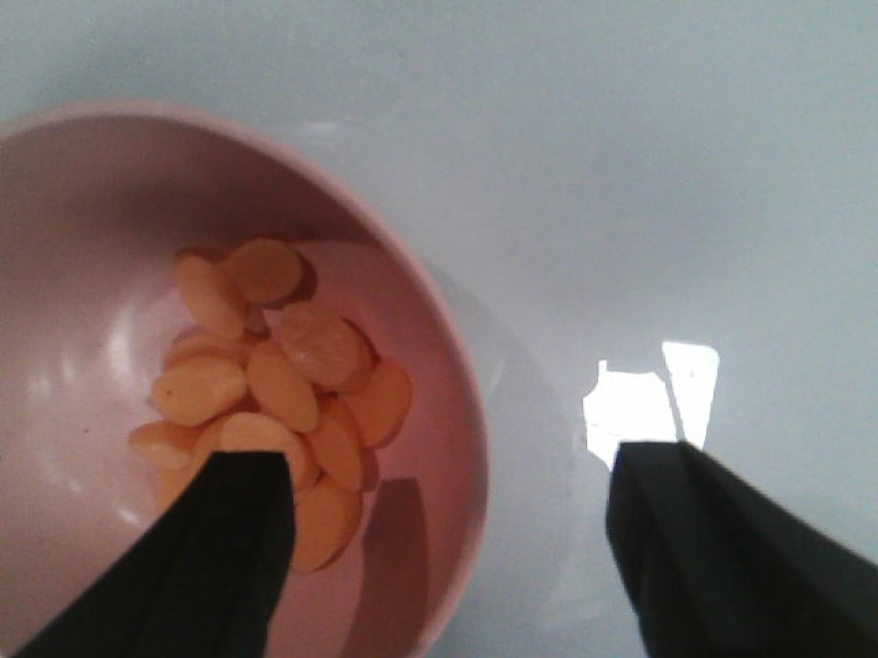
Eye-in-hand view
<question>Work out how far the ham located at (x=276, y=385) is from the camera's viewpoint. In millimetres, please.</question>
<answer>180 millimetres</answer>
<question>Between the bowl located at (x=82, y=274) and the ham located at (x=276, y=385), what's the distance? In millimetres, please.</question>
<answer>55 millimetres</answer>
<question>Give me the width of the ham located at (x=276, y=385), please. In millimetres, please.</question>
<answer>13 millimetres</answer>
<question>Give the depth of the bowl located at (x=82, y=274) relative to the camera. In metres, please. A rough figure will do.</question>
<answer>0.17 metres</answer>
